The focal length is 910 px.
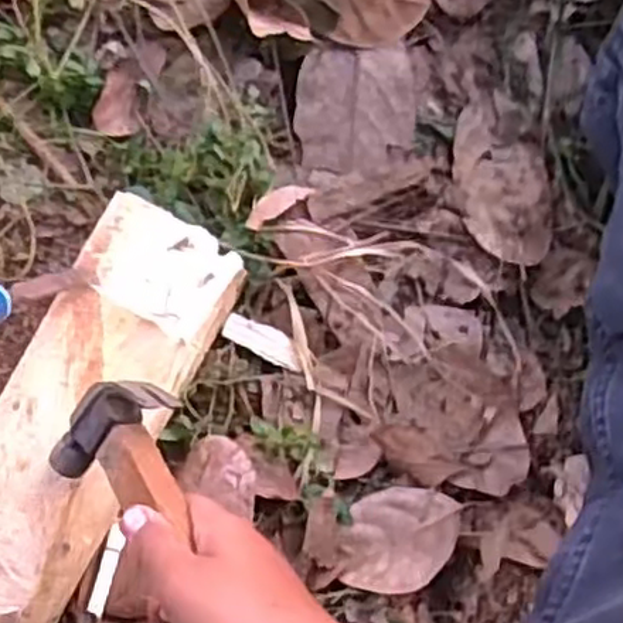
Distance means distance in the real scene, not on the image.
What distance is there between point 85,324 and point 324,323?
16.0cm

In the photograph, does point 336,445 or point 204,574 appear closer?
point 204,574

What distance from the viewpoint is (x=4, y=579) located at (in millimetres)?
521

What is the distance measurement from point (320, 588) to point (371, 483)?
77 millimetres

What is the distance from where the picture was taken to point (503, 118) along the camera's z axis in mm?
621

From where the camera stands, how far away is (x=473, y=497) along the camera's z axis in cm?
59.9

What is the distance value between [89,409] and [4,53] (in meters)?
0.271

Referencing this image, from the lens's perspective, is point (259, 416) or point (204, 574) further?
point (259, 416)

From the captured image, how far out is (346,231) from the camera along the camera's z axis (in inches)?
24.19

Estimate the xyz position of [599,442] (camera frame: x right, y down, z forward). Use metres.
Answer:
(0.142, 0.065, 0.459)

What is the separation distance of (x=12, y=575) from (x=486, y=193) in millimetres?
384

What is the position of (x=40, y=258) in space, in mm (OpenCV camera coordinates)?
(-183, -36, 607)

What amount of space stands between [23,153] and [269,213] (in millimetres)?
176

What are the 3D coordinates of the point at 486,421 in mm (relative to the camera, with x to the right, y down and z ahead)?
(115, 73, 607)

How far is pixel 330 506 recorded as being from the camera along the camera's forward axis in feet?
1.855

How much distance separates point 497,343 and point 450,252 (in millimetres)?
68

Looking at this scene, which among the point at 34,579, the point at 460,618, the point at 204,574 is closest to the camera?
the point at 204,574

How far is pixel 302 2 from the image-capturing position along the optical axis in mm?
600

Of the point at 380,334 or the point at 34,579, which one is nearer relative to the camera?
the point at 34,579

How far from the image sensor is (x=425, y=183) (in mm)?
614

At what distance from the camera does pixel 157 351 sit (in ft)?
1.805

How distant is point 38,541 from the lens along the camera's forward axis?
52.5cm

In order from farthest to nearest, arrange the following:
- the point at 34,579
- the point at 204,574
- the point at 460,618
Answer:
the point at 460,618 → the point at 34,579 → the point at 204,574
